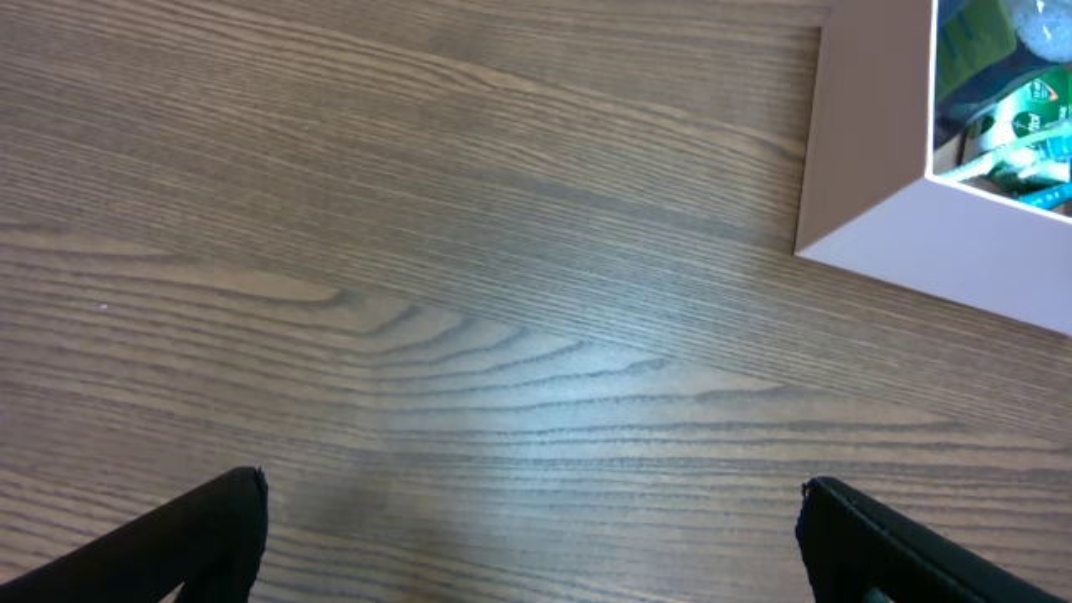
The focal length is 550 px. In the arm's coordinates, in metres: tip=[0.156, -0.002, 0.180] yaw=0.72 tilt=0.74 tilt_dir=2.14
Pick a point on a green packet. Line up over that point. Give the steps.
Green packet: pixel (1032, 108)
Going straight down, the gripper lands at: (486, 470)
Error right in the image: about 0.344 m
Error up in the image: about 0.225 m
Image right, in the arm's axes = (cos(yaw), sin(yaw)) = (cos(0.72), sin(0.72)) = (0.752, 0.659)
Image up, in the arm's axes = (-sin(yaw), cos(yaw)) = (-0.659, 0.752)
Move = error right * image right + error up * image up = 0.344 * (0.752, 0.659) + 0.225 * (-0.659, 0.752) = (0.110, 0.396) m
Target = tip + move = (0.156, -0.002) + (0.110, 0.396) = (0.266, 0.394) m
Distance to move = sqrt(0.110^2 + 0.396^2) = 0.411 m
Already lined up (within 0.02 m)? 0.411 >= 0.02, so no
